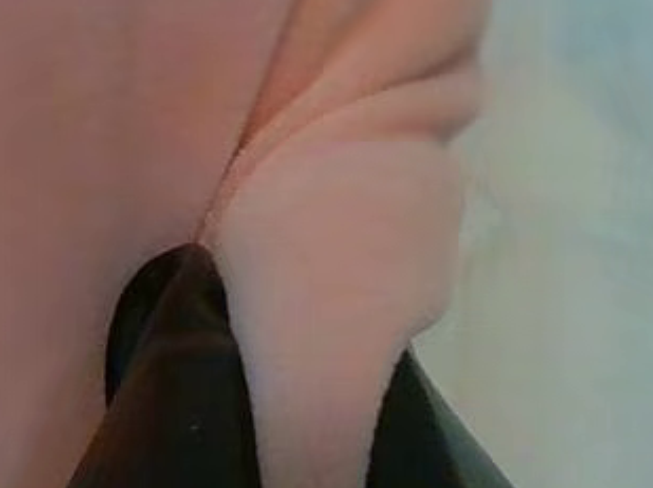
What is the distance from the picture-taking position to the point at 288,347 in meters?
0.069

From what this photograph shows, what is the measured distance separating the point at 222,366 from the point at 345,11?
66 mm

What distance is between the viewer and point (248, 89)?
0.338 feet

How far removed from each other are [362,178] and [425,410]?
0.034 metres

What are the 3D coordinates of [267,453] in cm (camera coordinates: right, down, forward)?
(-0.4, 1.5, 6.3)

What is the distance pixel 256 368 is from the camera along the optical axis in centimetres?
6.8

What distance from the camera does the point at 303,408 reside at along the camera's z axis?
2.56 inches

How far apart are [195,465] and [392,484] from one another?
0.014 metres

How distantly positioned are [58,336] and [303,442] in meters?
0.033

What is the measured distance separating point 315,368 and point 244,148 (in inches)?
1.52

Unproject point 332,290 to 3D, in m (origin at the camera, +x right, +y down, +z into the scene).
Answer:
(0.000, 0.004, 0.074)

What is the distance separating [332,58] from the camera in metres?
0.111

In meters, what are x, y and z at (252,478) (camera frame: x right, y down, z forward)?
(-0.005, 0.017, 0.060)

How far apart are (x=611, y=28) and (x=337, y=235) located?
14.0 cm

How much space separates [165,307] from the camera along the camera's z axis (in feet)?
0.240

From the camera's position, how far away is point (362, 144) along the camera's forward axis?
10.2 centimetres

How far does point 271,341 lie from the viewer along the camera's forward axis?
70 mm

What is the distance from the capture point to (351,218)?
0.084 m
